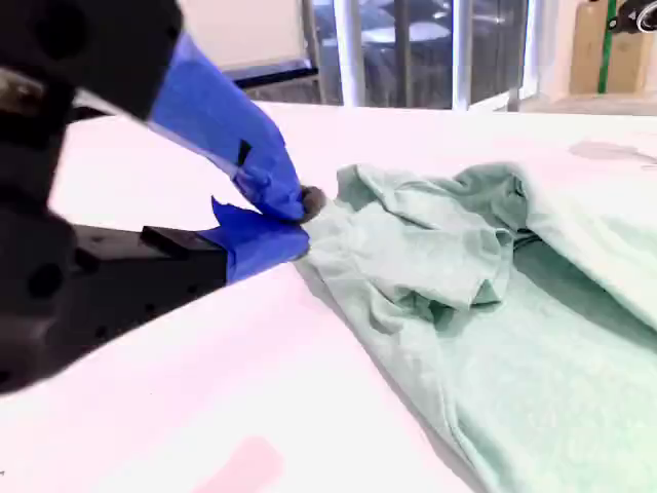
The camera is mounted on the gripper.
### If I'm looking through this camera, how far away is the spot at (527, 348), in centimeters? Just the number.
11

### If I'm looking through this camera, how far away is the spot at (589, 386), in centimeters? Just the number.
10

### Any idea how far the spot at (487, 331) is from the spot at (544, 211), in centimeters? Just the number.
6

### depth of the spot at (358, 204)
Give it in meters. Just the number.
0.21

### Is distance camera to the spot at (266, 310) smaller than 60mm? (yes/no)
no

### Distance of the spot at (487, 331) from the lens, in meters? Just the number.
0.12

